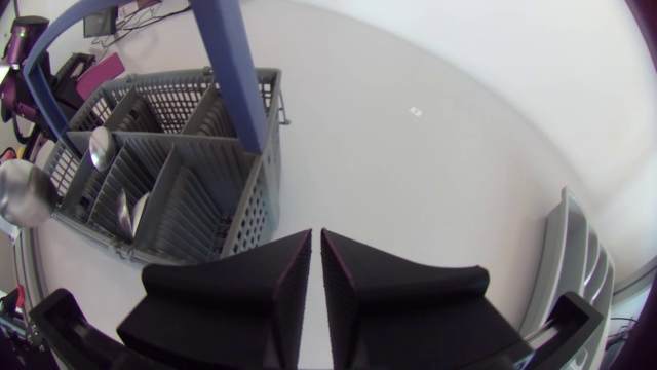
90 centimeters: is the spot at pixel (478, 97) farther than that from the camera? No
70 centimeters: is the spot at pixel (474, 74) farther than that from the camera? No
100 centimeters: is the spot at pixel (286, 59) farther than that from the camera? No
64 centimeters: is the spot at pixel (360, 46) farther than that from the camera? No
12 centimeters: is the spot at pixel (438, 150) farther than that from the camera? Yes
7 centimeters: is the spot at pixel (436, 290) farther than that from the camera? No
